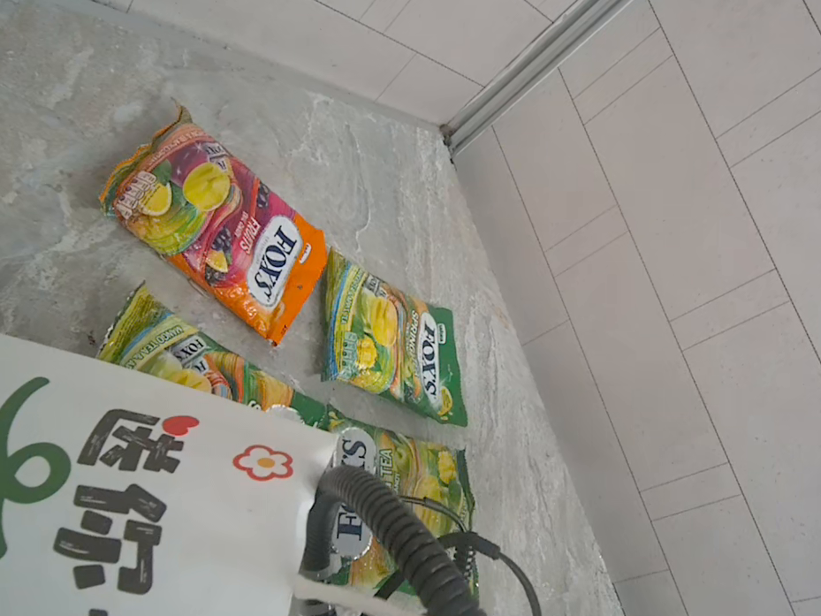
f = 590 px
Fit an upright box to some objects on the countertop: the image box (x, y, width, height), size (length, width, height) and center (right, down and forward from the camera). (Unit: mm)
orange candy bag: [101, 107, 227, 237], [165, 110, 29], [-148, -58, 511] mm

